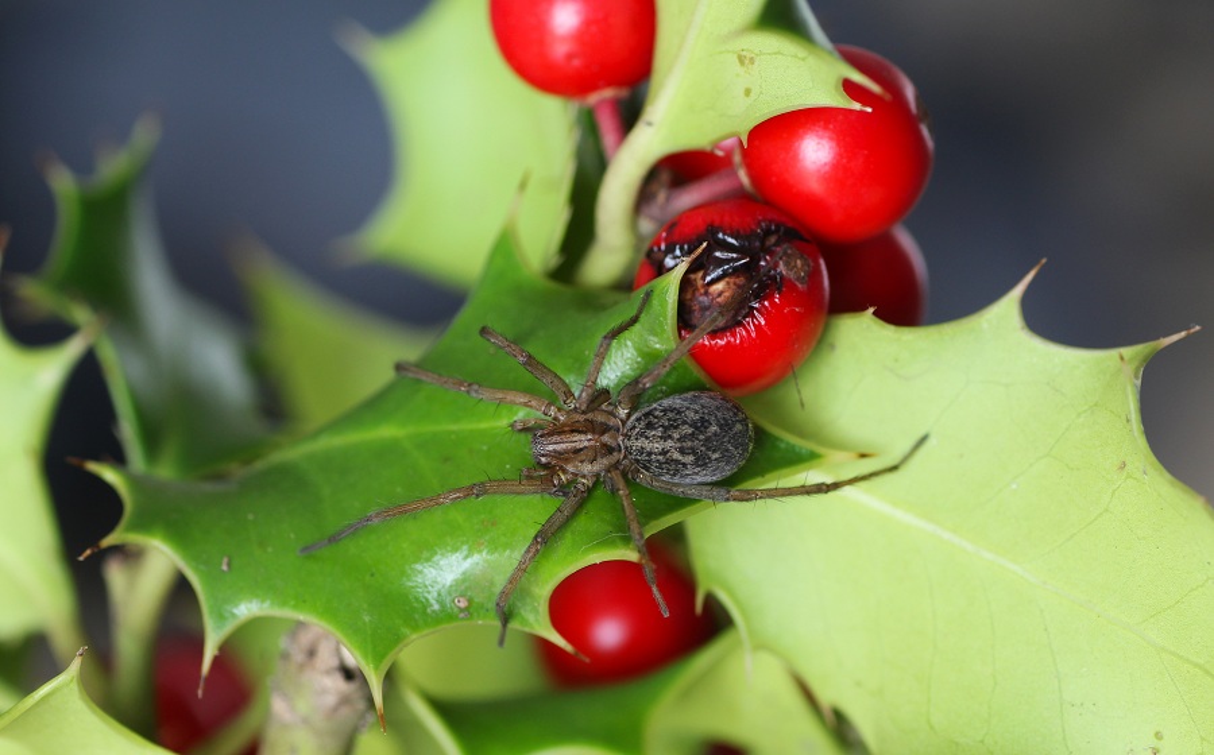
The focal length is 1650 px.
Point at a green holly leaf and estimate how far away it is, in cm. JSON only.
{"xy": [414, 465], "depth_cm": 8.2}
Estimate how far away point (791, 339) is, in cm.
8.0
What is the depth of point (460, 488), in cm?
8.0
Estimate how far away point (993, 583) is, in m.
0.080
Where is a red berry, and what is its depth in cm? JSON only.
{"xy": [846, 157], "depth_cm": 8.0}
